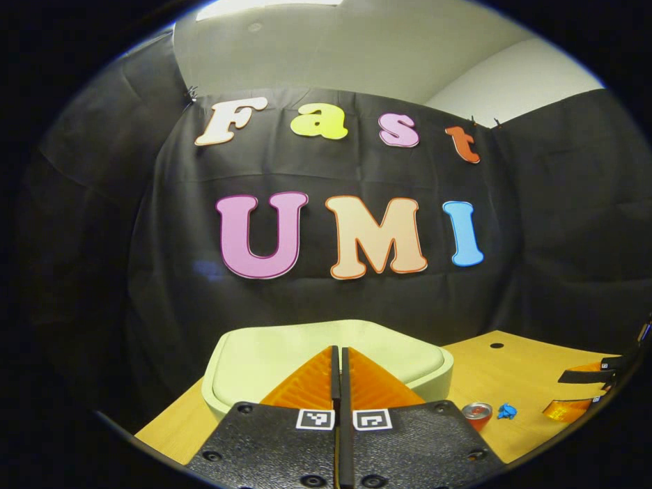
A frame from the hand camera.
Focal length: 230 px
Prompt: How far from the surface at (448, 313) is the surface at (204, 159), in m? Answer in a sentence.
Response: The 3D distance between the surface at (204, 159) and the surface at (448, 313) comes to 1.093 m.

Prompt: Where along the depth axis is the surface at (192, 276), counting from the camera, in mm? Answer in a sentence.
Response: Looking through the camera, the surface at (192, 276) is about 614 mm away.

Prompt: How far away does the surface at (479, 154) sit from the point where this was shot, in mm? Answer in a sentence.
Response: From where the picture was taken, the surface at (479, 154) is about 849 mm away.

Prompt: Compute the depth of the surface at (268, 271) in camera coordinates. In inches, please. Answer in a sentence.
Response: The distance from the camera to the surface at (268, 271) is 25.1 in.

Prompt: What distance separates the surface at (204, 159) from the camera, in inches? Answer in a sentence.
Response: The estimated depth of the surface at (204, 159) from the camera is 25.8 in.

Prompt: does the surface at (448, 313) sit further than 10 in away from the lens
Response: Yes.

